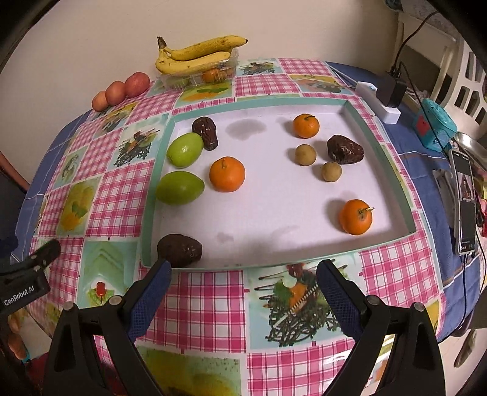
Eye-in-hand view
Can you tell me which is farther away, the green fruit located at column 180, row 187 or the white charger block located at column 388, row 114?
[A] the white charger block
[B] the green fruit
[A] the white charger block
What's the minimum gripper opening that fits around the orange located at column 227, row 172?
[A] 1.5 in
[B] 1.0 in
[A] 1.5 in
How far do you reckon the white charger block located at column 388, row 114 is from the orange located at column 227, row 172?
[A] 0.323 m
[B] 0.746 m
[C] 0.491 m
[A] 0.323 m
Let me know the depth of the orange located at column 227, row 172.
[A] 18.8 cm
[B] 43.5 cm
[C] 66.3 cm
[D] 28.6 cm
[A] 18.8 cm
